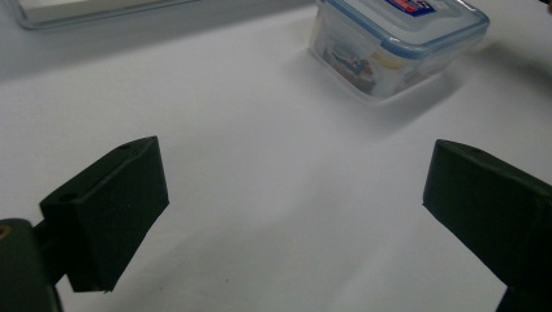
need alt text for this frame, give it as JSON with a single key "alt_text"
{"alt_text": "Two dark gripper fingers held open over a white surface, with a clear lidded plastic container at the upper right and part of a clear-edged object at the upper left."}
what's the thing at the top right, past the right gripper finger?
Clear plastic container with a blue-rimmed lid
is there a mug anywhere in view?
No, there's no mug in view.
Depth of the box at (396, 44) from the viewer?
about 7 inches
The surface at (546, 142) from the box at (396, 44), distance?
about 6 inches
